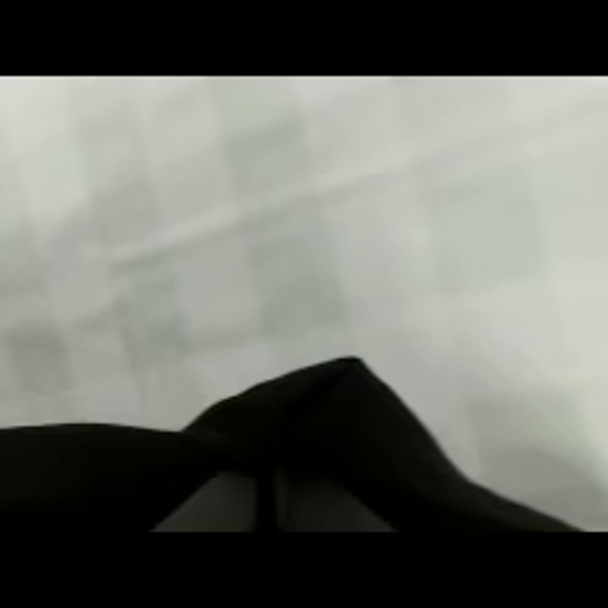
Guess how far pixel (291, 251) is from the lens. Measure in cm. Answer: 26.9 cm
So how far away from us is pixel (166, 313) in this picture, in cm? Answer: 30.3 cm
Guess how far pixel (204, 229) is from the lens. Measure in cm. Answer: 28.6 cm
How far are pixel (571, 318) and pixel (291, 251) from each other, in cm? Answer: 11.3 cm
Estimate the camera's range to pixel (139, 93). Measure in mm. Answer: 291 mm
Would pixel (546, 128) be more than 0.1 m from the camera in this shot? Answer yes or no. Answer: Yes
